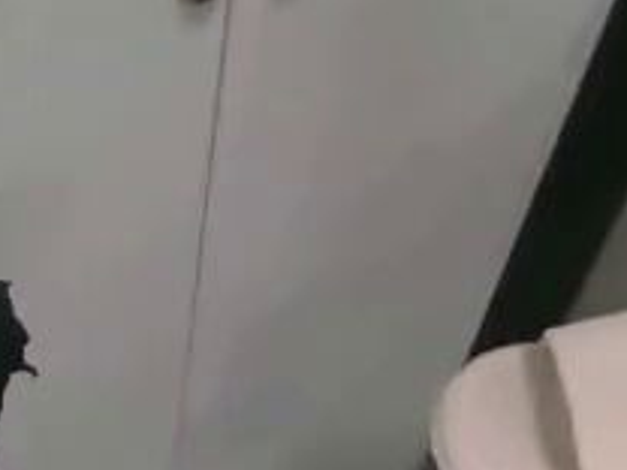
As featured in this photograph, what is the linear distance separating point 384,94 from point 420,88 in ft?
0.067

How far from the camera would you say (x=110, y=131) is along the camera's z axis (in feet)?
0.832

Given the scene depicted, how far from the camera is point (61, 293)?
0.862 ft

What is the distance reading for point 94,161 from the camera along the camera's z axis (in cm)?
25.3

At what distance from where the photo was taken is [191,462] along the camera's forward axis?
0.343m

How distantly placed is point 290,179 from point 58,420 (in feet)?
0.343

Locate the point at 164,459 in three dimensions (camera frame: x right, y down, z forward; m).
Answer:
(-0.051, 0.077, 0.330)

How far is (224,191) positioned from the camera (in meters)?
0.297

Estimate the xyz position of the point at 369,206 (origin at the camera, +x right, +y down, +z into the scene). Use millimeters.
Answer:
(20, -10, 359)

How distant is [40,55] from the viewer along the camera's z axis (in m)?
0.228

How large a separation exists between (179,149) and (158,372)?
7.5 cm

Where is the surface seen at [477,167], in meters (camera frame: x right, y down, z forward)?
(0.068, -0.027, 0.410)

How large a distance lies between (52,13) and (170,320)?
0.352 feet

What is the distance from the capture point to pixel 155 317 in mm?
296

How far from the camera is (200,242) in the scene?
0.298 metres

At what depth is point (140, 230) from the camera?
0.904ft
